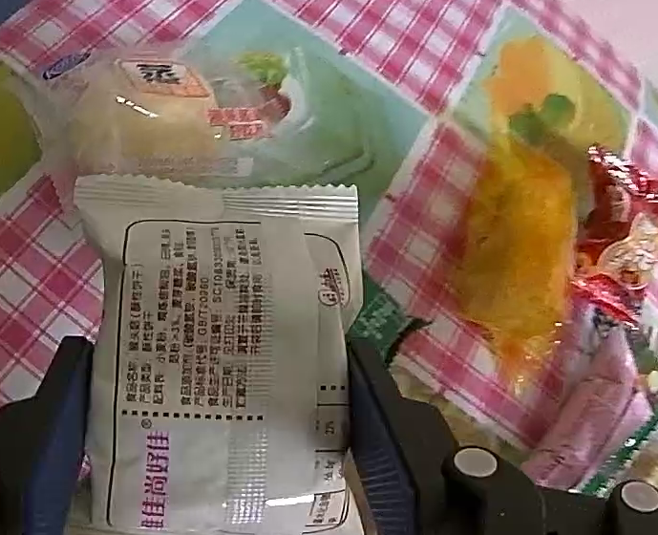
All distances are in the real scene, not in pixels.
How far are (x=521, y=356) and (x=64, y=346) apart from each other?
220mm

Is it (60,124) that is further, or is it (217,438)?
(60,124)

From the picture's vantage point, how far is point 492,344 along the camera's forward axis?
0.265 meters

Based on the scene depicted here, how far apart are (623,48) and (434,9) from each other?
6.86 inches

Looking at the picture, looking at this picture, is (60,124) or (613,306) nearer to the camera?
(60,124)

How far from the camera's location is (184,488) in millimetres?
102

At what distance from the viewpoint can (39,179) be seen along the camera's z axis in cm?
20.9

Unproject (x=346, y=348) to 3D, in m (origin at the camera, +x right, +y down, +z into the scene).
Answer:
(0.004, 0.016, 0.117)

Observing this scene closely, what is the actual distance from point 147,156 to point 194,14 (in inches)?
4.64

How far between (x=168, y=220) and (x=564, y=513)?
0.095 m

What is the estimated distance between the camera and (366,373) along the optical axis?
0.110m

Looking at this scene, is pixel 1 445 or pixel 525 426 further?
pixel 525 426

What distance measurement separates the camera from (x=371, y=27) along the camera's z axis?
305 mm

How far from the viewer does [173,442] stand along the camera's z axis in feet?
0.337

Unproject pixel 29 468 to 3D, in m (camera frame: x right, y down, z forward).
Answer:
(-0.042, 0.031, 0.074)

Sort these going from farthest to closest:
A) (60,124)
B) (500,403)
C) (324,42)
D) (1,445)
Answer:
(324,42) > (500,403) > (60,124) > (1,445)

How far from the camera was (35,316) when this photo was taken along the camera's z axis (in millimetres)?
193

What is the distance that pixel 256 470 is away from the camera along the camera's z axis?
0.106 metres

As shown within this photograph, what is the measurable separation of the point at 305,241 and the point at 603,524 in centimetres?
8.1

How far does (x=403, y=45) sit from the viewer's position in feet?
1.012

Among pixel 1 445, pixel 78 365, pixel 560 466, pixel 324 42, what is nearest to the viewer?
pixel 1 445

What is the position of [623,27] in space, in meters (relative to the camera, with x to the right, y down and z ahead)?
(0.228, -0.167, 0.374)

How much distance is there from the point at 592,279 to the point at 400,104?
13.6 centimetres
